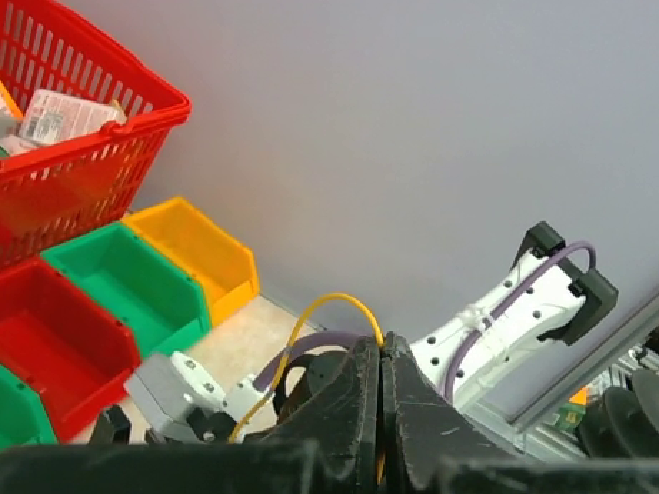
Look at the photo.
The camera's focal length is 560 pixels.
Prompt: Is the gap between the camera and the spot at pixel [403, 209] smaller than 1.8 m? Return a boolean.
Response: true

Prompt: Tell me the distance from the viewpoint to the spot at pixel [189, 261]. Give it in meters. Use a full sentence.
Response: Looking through the camera, the spot at pixel [189, 261] is about 0.871 m away.

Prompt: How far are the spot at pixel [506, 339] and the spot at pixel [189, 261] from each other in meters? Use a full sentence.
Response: The actual distance between the spot at pixel [506, 339] and the spot at pixel [189, 261] is close to 0.560 m.

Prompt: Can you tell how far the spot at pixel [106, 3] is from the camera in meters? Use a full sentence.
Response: From where the picture was taken, the spot at pixel [106, 3] is about 0.832 m away.

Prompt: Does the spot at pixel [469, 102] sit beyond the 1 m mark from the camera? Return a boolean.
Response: false

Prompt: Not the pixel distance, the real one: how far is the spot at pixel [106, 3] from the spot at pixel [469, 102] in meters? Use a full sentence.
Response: The spot at pixel [106, 3] and the spot at pixel [469, 102] are 0.530 m apart.

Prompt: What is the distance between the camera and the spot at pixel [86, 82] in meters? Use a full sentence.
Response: Along the camera's viewing axis, the spot at pixel [86, 82] is 0.774 m out.

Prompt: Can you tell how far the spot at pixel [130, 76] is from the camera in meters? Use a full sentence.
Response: The z-distance from the camera to the spot at pixel [130, 76] is 0.743 m.

